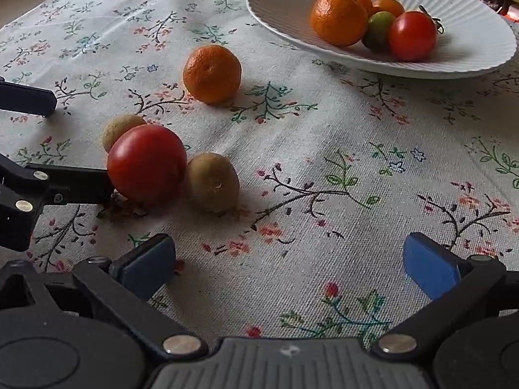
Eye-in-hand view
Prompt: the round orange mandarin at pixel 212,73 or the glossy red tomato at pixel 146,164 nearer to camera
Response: The glossy red tomato.

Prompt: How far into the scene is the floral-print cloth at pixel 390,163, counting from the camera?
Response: 18.2 cm.

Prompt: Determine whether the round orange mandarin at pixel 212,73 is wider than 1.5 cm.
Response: Yes.

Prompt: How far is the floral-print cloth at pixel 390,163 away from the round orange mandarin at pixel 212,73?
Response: 11.2 cm.

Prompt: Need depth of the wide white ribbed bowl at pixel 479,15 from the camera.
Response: 26.2 cm.

